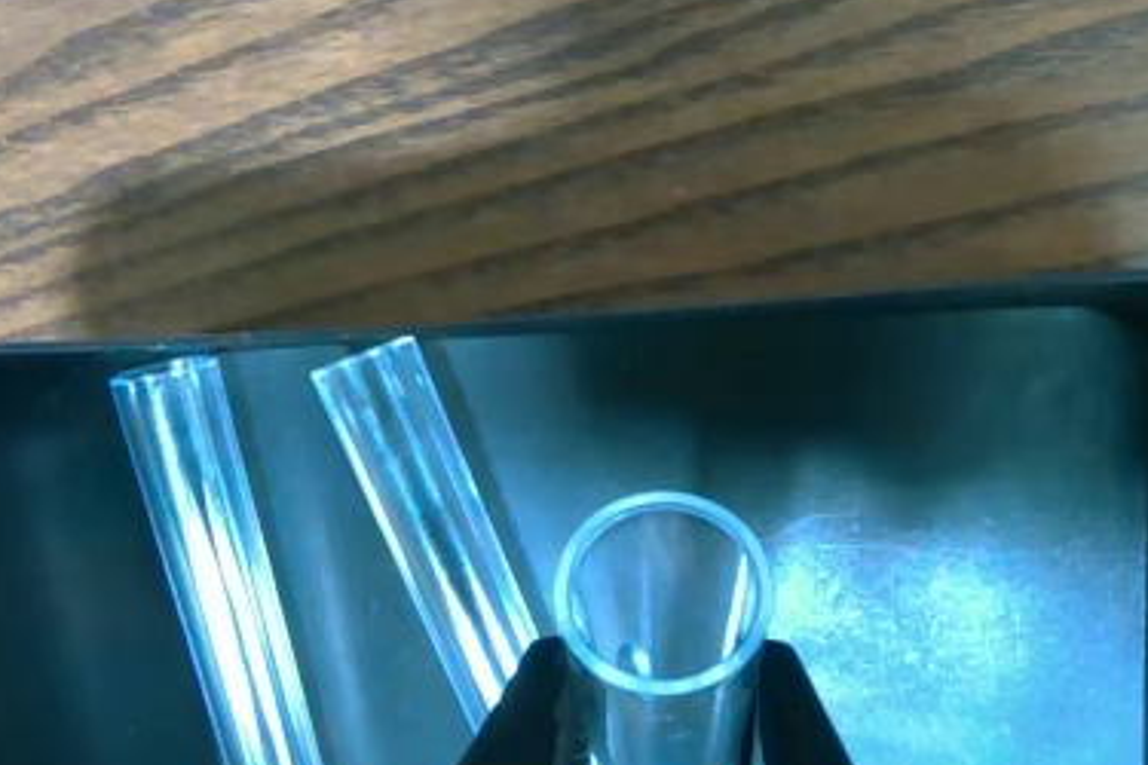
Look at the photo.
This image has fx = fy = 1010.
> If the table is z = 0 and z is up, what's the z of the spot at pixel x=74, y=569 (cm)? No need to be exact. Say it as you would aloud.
Two centimetres.
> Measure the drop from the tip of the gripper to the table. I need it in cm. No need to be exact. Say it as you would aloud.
Six centimetres.
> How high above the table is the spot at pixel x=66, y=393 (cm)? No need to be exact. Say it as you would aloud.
Two centimetres.
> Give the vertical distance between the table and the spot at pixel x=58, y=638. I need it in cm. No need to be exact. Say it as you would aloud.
Three centimetres.
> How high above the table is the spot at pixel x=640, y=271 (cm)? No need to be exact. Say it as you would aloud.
Zero centimetres.
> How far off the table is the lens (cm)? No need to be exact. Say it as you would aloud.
Fifteen centimetres.
